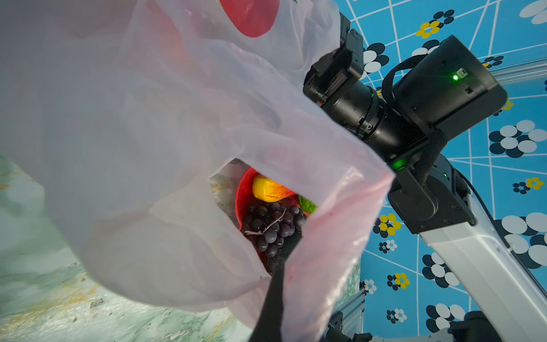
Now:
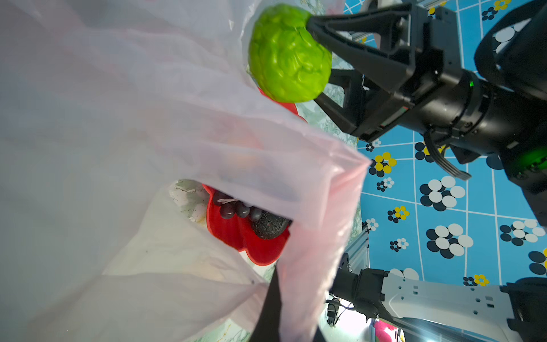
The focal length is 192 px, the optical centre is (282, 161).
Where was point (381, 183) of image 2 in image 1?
[384, 244]
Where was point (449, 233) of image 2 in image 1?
[451, 315]
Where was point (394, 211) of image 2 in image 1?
[394, 277]
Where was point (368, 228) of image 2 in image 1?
[366, 290]
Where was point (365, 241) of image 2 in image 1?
[360, 304]
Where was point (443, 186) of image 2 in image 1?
[444, 262]
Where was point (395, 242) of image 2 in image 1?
[392, 312]
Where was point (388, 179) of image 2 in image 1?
[391, 241]
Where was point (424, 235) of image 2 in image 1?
[424, 310]
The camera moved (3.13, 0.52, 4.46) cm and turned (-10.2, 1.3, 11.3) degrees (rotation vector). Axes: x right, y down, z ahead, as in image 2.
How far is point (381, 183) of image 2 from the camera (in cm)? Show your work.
In image 1: (384, 244)
Lens distortion: small
With the camera's turn undone = (384, 244) rotated by (10.2, -1.3, -11.3) degrees = (384, 186)
Shift in x = 384 - 381 = 3 px, too small to triangulate
Depth ≈ 74.9 cm
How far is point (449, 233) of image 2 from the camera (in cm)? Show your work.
In image 1: (451, 315)
Lens distortion: small, but non-square pixels can throw off triangulation
Depth ≈ 61.7 cm
